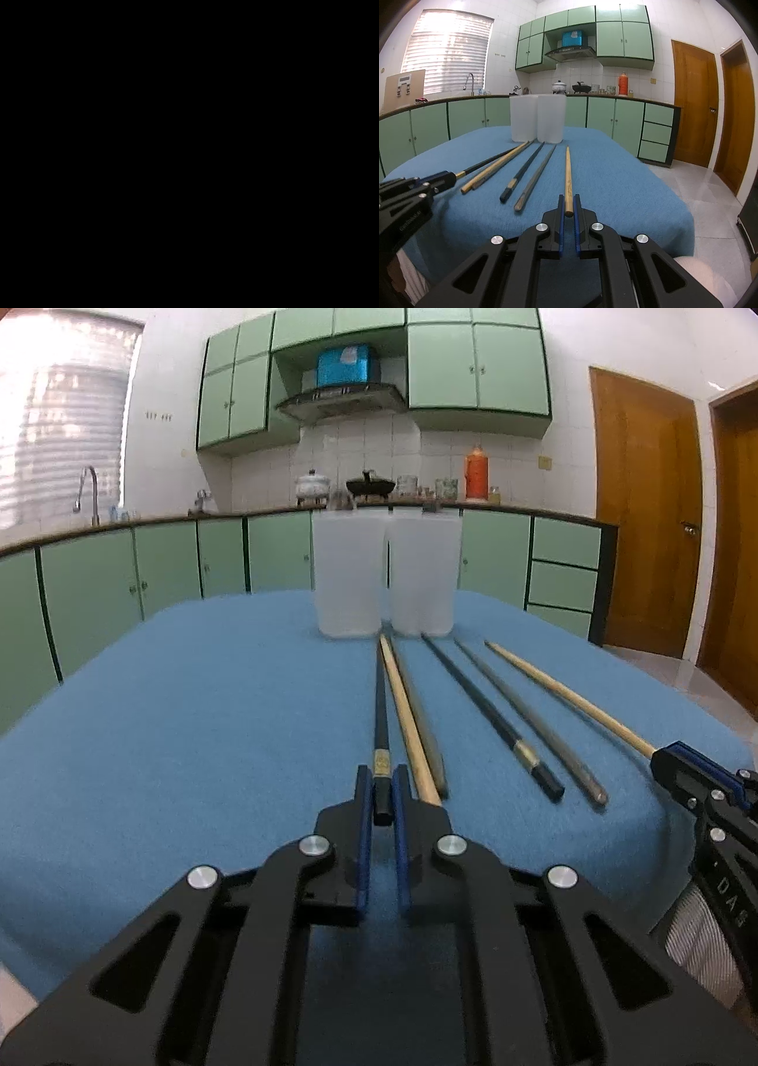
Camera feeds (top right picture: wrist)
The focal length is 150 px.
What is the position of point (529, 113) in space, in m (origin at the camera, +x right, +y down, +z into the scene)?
(-0.100, -0.122, 0.347)

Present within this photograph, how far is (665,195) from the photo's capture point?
0.501ft

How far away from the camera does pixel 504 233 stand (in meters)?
0.10

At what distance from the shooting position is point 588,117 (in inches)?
71.91

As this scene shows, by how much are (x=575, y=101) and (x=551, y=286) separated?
1.98m

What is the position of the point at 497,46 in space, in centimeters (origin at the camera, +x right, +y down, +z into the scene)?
(-121.8, -196.4, 165.3)

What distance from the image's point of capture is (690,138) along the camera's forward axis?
1.68 m

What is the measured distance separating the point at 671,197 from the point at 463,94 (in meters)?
2.32

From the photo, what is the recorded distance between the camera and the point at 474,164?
215 mm

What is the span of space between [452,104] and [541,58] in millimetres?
1601

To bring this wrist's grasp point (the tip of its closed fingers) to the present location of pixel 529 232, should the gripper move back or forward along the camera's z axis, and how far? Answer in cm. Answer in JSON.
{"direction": "back", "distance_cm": 6.0}

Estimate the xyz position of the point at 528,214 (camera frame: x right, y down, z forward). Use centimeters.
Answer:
(-3.5, 4.8, 12.1)

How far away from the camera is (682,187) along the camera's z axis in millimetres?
1101

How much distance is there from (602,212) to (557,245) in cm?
7.6

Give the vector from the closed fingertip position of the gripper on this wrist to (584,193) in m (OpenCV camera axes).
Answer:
(0.016, -0.002, 0.030)

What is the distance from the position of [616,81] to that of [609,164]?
7.370 ft

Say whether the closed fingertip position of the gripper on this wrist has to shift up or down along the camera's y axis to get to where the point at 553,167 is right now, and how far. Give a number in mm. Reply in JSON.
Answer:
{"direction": "up", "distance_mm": 27}

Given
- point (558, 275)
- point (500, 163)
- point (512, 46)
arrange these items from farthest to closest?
point (512, 46), point (500, 163), point (558, 275)

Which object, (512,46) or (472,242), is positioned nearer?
(472,242)

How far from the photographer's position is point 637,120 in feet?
5.10

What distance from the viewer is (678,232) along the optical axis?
10.8 centimetres

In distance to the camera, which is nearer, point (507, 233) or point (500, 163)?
point (507, 233)

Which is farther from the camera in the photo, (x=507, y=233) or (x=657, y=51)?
(x=657, y=51)

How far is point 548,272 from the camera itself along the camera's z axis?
85 millimetres

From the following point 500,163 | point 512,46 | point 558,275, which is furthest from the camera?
point 512,46

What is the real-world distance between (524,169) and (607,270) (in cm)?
18.0

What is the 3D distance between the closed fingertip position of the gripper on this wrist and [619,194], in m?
0.06
